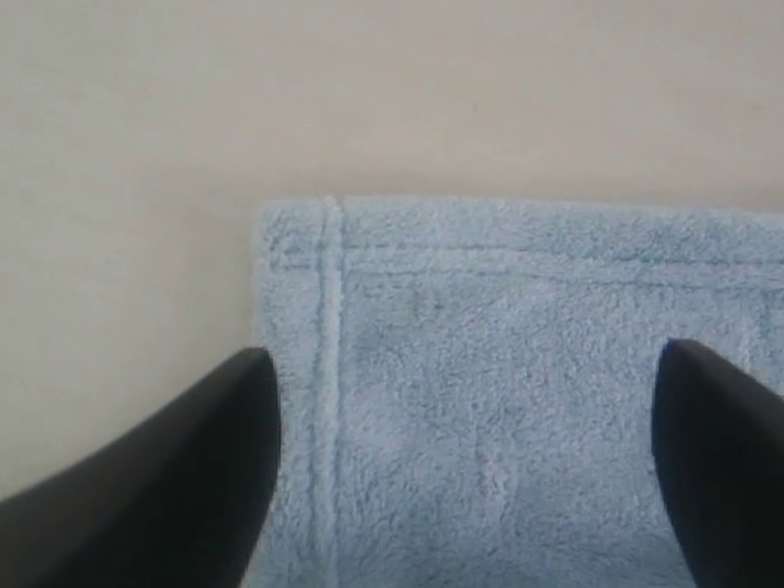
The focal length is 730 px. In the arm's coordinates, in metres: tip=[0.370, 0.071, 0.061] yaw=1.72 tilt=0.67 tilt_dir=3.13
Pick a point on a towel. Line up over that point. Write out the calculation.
Towel: at (515, 388)
Spot straight below the gripper: (436, 443)
Gap right in the picture ≈ 0.021 m
Gap up in the picture ≈ 0.015 m
Picture right, in the arm's axes = (cos(yaw), sin(yaw)) = (cos(1.72), sin(1.72)) = (-0.149, 0.989)
Picture up, in the arm's axes = (-sin(yaw), cos(yaw)) = (-0.989, -0.149)
Move = gap right * picture right + gap up * picture up = 0.021 * (-0.149, 0.989) + 0.015 * (-0.989, -0.149) = (-0.018, 0.019) m
Target = tip + move = (0.370, 0.071) + (-0.018, 0.019) = (0.352, 0.090) m
Length of the move = sqrt((-0.018)^2 + 0.019^2) = 0.026 m
Lined up already (within 0.02 m)? 0.026 >= 0.02, so no
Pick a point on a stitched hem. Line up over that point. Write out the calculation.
Stitched hem: at (330, 360)
Spot straight below the gripper: (436, 443)
Gap right in the picture ≈ -0.029 m
Gap up in the picture ≈ 0.022 m
Picture right, in the arm's axes = (cos(yaw), sin(yaw)) = (cos(1.72), sin(1.72)) = (-0.149, 0.989)
Picture up, in the arm's axes = (-sin(yaw), cos(yaw)) = (-0.989, -0.149)
Move = gap right * picture right + gap up * picture up = -0.029 * (-0.149, 0.989) + 0.022 * (-0.989, -0.149) = (-0.017, -0.032) m
Target = tip + move = (0.370, 0.071) + (-0.017, -0.032) = (0.353, 0.039) m
Length of the move = sqrt((-0.017)^2 + (-0.032)^2) = 0.036 m
Lined up already (within 0.02 m)? 0.036 >= 0.02, so no
